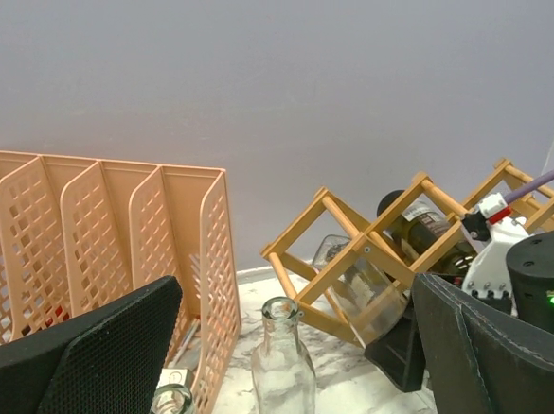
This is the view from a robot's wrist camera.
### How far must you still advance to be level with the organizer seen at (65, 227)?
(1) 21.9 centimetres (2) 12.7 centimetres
1

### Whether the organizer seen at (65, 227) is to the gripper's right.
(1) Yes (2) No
2

